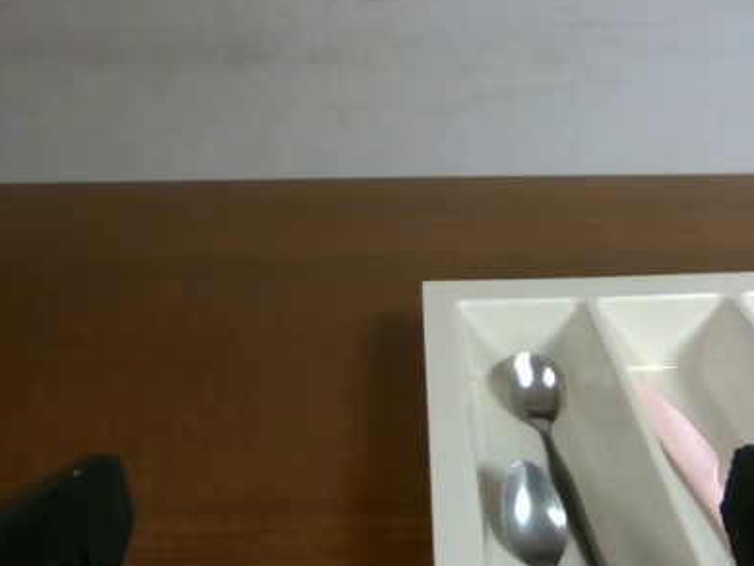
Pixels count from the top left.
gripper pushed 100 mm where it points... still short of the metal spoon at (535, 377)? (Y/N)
Y
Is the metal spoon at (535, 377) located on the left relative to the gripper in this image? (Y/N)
N
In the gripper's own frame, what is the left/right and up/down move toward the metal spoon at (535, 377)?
56 mm right, 133 mm down
